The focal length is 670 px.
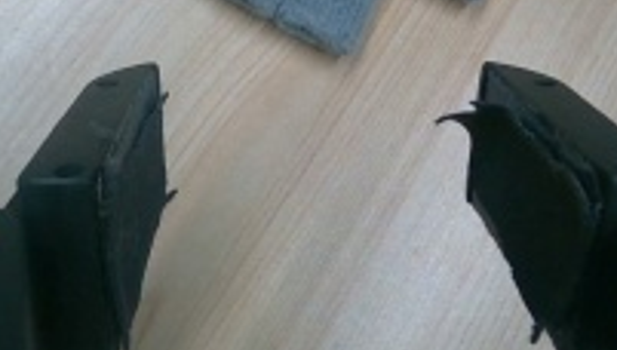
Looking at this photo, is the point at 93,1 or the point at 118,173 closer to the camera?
the point at 118,173

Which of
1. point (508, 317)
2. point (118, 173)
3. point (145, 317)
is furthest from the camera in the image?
point (508, 317)

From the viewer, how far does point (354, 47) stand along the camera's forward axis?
196mm

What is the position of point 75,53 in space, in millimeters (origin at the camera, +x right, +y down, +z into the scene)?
(-64, -33, 179)

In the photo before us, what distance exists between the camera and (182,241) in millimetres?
174

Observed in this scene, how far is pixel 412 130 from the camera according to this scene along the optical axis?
7.65 inches

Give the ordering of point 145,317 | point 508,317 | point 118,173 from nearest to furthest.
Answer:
point 118,173, point 145,317, point 508,317

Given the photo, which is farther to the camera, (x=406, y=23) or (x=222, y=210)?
(x=406, y=23)

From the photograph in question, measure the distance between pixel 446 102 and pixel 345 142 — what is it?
0.03 meters

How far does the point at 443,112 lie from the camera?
198mm

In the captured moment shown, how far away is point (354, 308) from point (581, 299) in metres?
0.10

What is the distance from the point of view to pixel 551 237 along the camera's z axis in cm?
8.9

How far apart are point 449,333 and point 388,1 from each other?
0.10 m

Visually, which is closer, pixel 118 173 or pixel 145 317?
pixel 118 173

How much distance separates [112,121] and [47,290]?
0.079 feet

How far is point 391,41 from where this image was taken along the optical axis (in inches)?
7.86

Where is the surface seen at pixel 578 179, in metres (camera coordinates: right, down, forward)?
(0.033, 0.000, 0.082)

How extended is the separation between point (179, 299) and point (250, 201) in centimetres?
3.1

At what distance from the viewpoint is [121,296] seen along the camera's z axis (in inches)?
3.31

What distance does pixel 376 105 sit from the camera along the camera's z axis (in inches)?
7.63

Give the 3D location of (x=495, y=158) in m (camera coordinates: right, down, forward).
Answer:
(0.029, -0.003, 0.105)

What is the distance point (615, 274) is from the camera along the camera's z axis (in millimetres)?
82

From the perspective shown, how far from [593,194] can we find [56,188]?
6.3 centimetres
